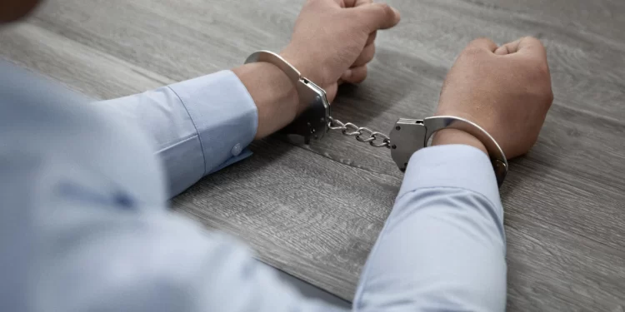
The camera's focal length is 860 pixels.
[INFO] straight-line distance the surface at (170, 122) to the surface at (348, 197): 0.15 metres
[INFO] the handcuff chain observed depth: 0.70 metres
[INFO] the surface at (180, 59) depth (from camera): 0.78 metres
[INFO] distance from camera to the shirt cuff seen at (220, 116): 0.65 metres
[INFO] sensor-to-surface at (281, 78) distance: 0.70 metres
[INFO] the surface at (170, 122) depth value: 0.63 metres
